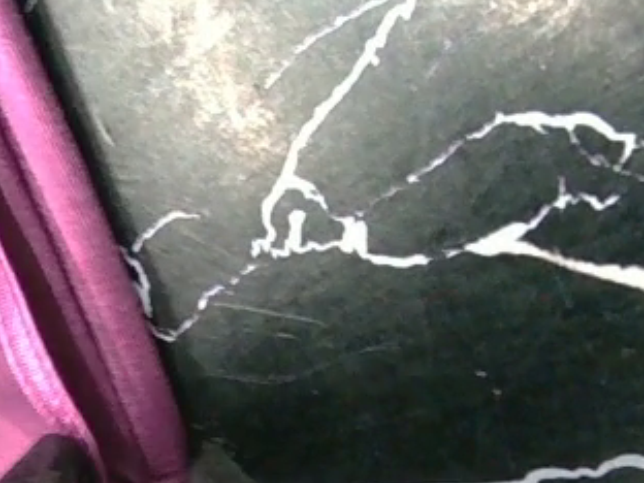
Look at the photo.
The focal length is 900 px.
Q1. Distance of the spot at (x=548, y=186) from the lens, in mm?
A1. 115

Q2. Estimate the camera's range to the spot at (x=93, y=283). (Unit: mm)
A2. 137

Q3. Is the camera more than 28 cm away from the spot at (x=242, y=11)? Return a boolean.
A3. false

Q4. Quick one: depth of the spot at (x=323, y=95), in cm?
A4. 12.2

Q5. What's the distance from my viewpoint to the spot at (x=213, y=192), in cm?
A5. 13.2

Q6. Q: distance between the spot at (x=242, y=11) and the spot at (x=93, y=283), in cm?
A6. 4.6

